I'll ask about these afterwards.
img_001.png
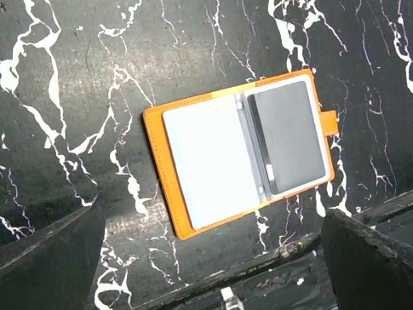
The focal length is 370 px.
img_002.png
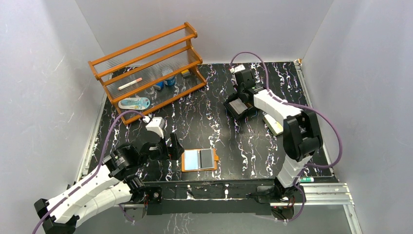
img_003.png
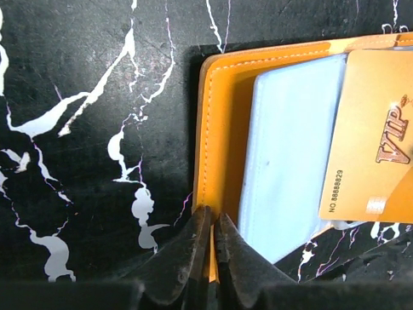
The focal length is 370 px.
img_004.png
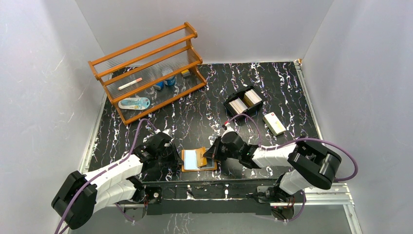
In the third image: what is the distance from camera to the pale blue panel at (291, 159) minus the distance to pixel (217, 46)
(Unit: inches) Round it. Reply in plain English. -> The pale blue panel at (291, 159) sits 1 in further back.
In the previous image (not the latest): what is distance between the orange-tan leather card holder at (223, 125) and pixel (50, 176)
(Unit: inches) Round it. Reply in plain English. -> My estimate is 2 in.
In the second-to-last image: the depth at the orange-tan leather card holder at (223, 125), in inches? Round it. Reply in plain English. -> Around 5 in.
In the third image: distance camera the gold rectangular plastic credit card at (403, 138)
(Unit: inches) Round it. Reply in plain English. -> Close to 6 in.
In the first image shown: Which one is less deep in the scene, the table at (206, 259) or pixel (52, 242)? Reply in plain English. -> Pixel (52, 242), it seems.
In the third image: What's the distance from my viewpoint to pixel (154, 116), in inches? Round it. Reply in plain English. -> I'd say 5 in.
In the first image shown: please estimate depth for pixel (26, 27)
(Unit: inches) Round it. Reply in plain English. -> Looks like 10 in.
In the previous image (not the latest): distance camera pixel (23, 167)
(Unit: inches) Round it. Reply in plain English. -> I'd estimate 4 in.
